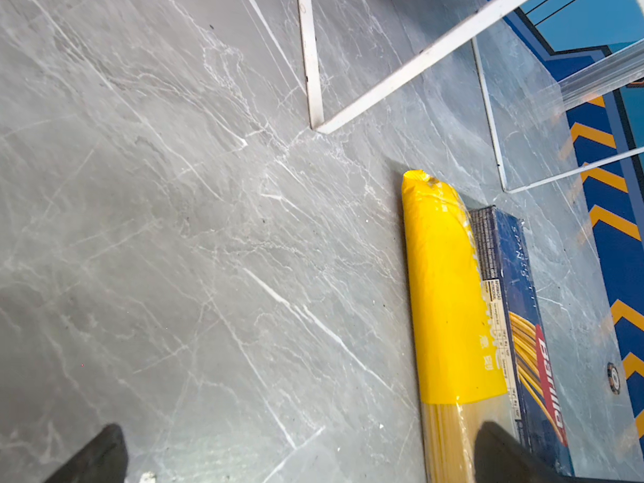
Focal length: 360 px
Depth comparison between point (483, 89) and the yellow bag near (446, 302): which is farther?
point (483, 89)
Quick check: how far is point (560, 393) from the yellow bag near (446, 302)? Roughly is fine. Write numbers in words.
two hundred sixty-five millimetres
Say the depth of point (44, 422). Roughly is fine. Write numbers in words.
one hundred eighteen millimetres
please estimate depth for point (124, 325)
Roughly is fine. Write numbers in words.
one hundred forty millimetres
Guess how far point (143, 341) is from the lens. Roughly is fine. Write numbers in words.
one hundred forty-four millimetres
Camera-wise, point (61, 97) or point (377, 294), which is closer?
point (61, 97)
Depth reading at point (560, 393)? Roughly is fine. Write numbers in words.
four hundred eight millimetres
